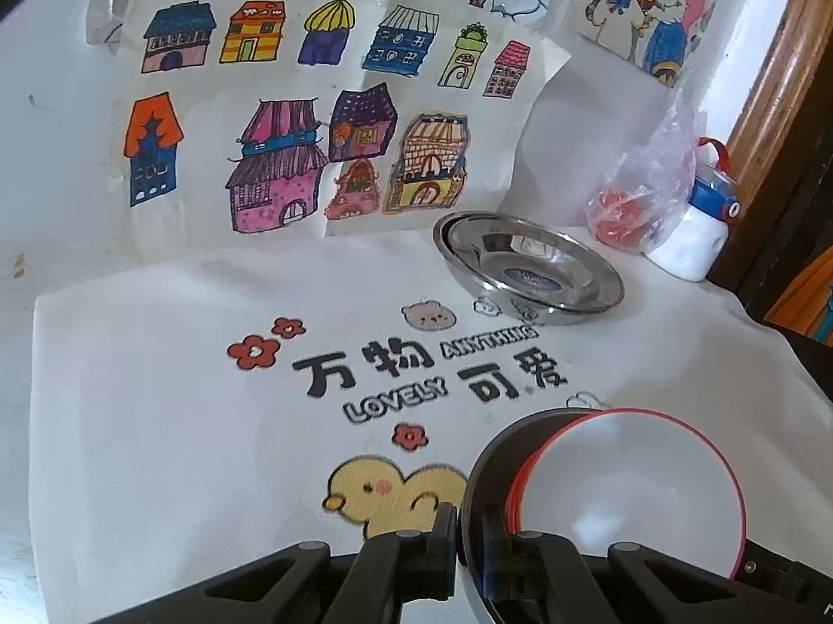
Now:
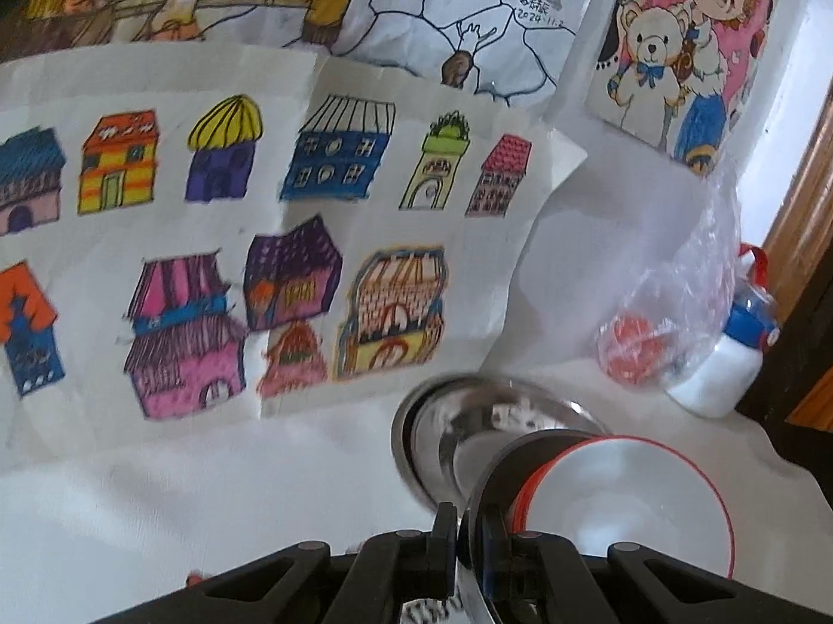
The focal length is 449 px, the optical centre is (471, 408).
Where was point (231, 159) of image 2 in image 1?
[332, 38]
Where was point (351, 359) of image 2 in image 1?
[397, 194]
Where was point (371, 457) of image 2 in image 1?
[415, 259]
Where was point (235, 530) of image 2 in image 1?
[314, 293]
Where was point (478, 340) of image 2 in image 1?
[491, 191]
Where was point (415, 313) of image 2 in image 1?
[445, 164]
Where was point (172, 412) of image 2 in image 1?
[256, 226]
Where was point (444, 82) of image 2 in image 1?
[471, 3]
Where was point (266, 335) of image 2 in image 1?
[340, 165]
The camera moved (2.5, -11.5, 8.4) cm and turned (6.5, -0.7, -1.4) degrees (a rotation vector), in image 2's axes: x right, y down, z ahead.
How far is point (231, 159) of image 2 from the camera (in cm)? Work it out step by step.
Match in image 1: (332, 38)
Lens distortion: too large to triangulate
Estimated depth ≈ 16.4 cm
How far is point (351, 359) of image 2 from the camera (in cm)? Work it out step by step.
Match in image 1: (397, 194)
Lens distortion: too large to triangulate
Estimated depth ≈ 29.2 cm
